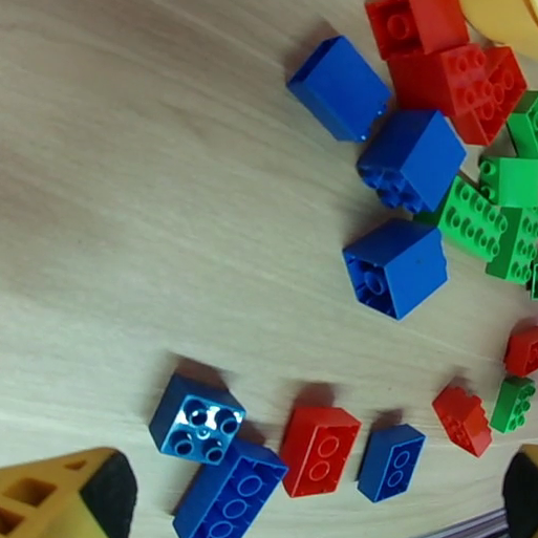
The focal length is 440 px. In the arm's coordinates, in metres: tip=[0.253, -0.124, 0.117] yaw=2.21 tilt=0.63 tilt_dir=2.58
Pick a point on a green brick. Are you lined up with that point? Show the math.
Green brick: at (517, 391)
Where the gripper would land, going straight down: (171, 323)
Offset right in the picture ≈ 0.272 m
Offset up in the picture ≈ -0.124 m
Picture right, in the arm's axes = (cos(yaw), sin(yaw)) = (cos(2.21), sin(2.21)) = (-0.597, 0.803)
Picture up, in the arm's axes = (-sin(yaw), cos(yaw)) = (-0.803, -0.597)
Move = offset right × picture right + offset up × picture up = 0.272 × (-0.597, 0.803) + (-0.124) × (-0.803, -0.597) = (-0.063, 0.292) m
New position = tip + move = (0.253, -0.124) + (-0.063, 0.292) = (0.190, 0.168) m
Length of the move = √((-0.063)² + 0.292²) = 0.299 m
Lined up (within 0.02 m)? 0.299 ≥ 0.02, so no
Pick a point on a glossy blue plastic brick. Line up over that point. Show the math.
Glossy blue plastic brick: at (229, 493)
Where the gripper would land, going straight down: (171, 323)
Offset right in the picture ≈ 0.010 m
Offset up in the picture ≈ -0.087 m
Picture right, in the arm's axes = (cos(yaw), sin(yaw)) = (cos(2.21), sin(2.21)) = (-0.597, 0.803)
Picture up, in the arm's axes = (-sin(yaw), cos(yaw)) = (-0.803, -0.597)
Move = offset right × picture right + offset up × picture up = 0.010 × (-0.597, 0.803) + (-0.087) × (-0.803, -0.597) = (0.064, 0.060) m
New position = tip + move = (0.253, -0.124) + (0.064, 0.060) = (0.317, -0.064) m
Length of the move = √(0.064² + 0.060²) = 0.088 m
Lined up before moving (within 0.02 m)? 0.088 ≥ 0.02, so no
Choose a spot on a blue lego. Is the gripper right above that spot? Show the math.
Blue lego: at (340, 88)
Where the gripper would land, going straight down: (171, 323)
Offset right in the picture ≈ 0.072 m
Offset up in the picture ≈ 0.096 m
Picture right, in the arm's axes = (cos(yaw), sin(yaw)) = (cos(2.21), sin(2.21)) = (-0.597, 0.803)
Picture up, in the arm's axes = (-sin(yaw), cos(yaw)) = (-0.803, -0.597)
Move = offset right × picture right + offset up × picture up = 0.072 × (-0.597, 0.803) + 0.096 × (-0.803, -0.597) = (-0.120, 0.001) m
New position = tip + move = (0.253, -0.124) + (-0.120, 0.001) = (0.133, -0.123) m
Length of the move = √((-0.120)² + 0.001²) = 0.120 m
Lined up (within 0.02 m)? 0.120 ≥ 0.02, so no
